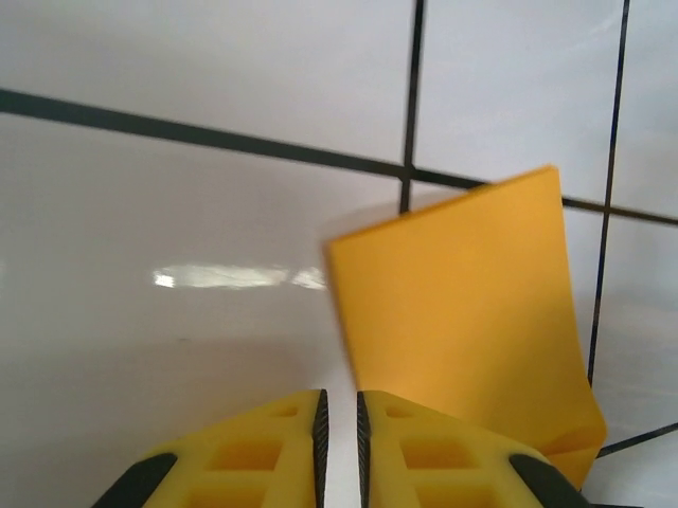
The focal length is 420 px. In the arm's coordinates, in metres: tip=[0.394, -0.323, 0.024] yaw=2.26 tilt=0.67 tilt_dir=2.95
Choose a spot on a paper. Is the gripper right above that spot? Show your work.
Paper: pixel (466, 307)
Where the gripper would land: (316, 391)
Offset right in the picture ≈ 0.051 m
Offset up in the picture ≈ 0.018 m
Picture right, in the arm's axes = (cos(yaw), sin(yaw)) = (cos(2.26), sin(2.26)) = (-0.636, 0.772)
Picture up, in the arm's axes = (-sin(yaw), cos(yaw)) = (-0.772, -0.636)
Move = offset right * picture right + offset up * picture up = 0.051 * (-0.636, 0.772) + 0.018 * (-0.772, -0.636) = (-0.046, 0.028) m
Goal = tip + move = (0.394, -0.323) + (-0.046, 0.028) = (0.348, -0.295) m
Length of the move = sqrt((-0.046)^2 + 0.028^2) = 0.054 m
Lined up (within 0.02 m)? 0.054 >= 0.02, so no
